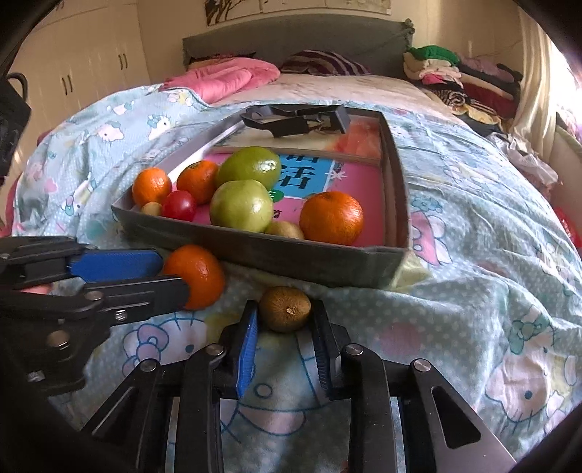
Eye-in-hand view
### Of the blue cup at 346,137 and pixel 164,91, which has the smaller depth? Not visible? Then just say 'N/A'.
N/A

